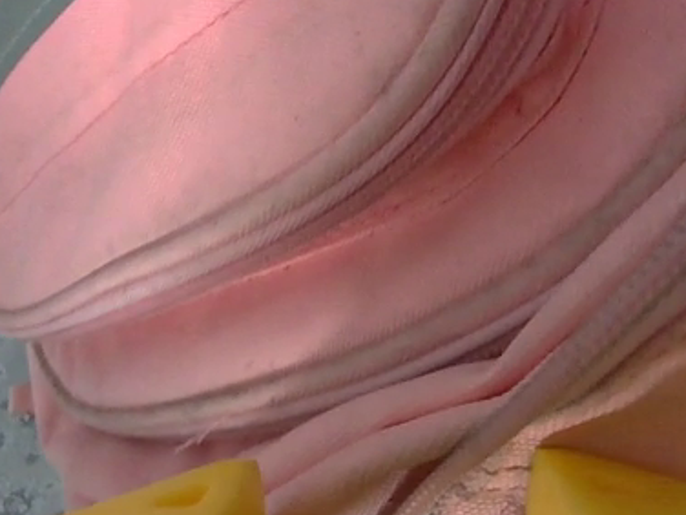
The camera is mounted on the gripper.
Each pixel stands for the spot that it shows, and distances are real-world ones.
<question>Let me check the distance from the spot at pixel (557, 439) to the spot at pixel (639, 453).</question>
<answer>Close to 9 millimeters.</answer>
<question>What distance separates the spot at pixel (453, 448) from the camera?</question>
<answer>Around 84 millimeters.</answer>
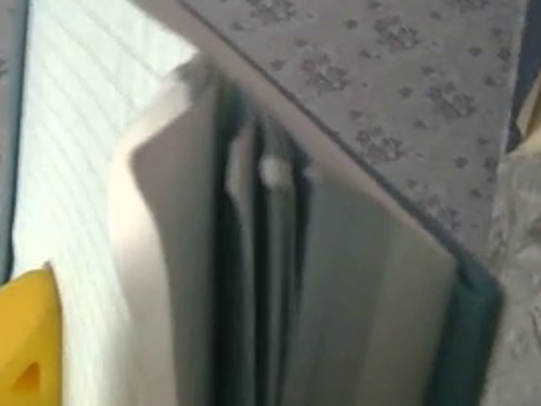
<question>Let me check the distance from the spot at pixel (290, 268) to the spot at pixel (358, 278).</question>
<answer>Close to 6 millimeters.</answer>
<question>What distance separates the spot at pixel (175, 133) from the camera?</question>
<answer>Around 71 millimeters.</answer>
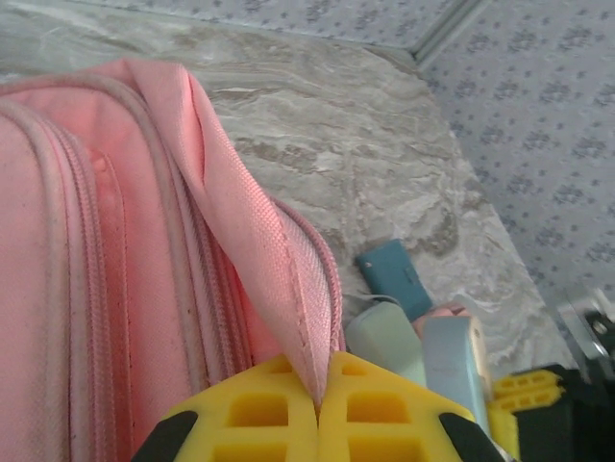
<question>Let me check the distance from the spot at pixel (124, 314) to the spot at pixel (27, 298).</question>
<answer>Close to 26 millimeters.</answer>
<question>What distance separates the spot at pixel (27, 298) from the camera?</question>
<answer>Around 105 millimeters.</answer>
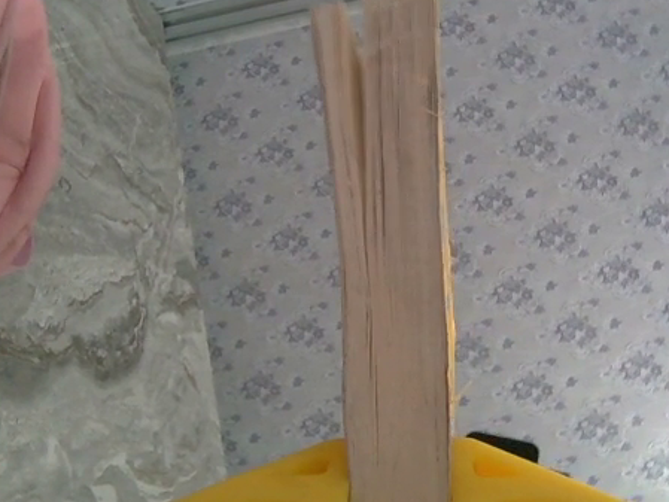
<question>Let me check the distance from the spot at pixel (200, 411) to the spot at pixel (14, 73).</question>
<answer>Close to 415 millimeters.</answer>
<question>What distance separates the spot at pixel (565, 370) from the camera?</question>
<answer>Around 674 millimeters.</answer>
